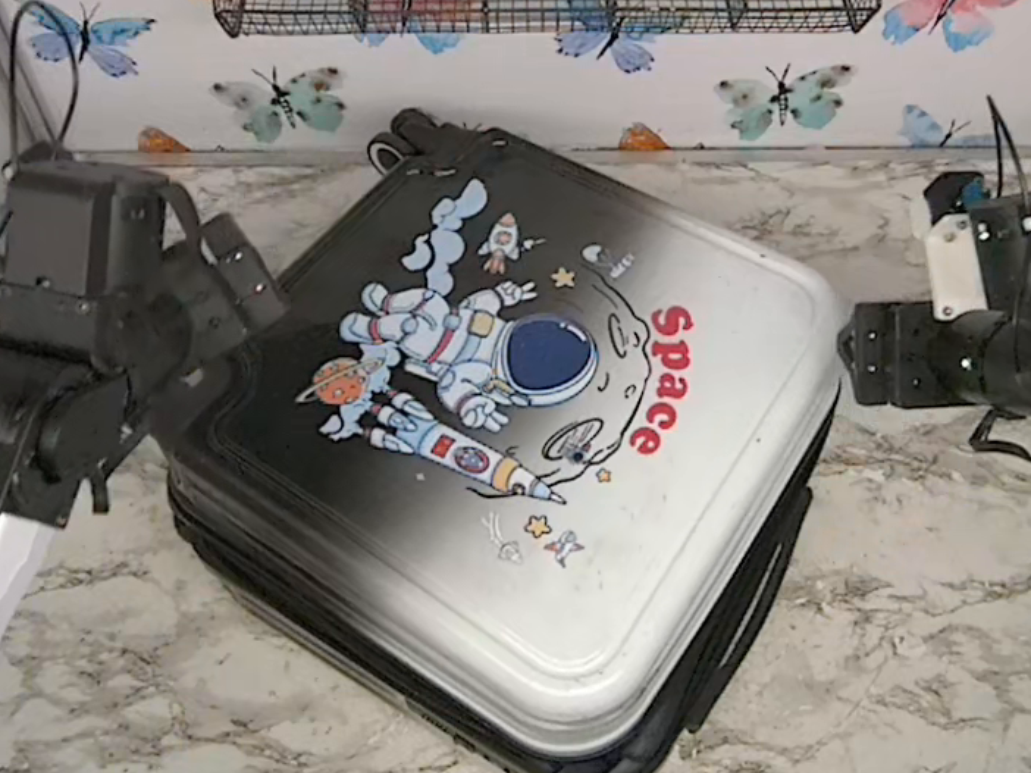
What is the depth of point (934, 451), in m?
1.004
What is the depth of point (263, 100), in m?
1.212
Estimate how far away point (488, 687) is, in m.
0.681
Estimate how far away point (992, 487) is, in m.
0.978
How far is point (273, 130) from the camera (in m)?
1.243
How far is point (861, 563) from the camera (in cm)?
93.2
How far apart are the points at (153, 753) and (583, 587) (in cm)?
39.1
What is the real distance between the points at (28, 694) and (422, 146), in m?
0.542
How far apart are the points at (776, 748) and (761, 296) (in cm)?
34.6
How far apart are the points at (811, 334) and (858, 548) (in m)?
0.248
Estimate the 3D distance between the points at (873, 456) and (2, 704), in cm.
75.4
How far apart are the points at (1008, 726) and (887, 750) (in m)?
0.098
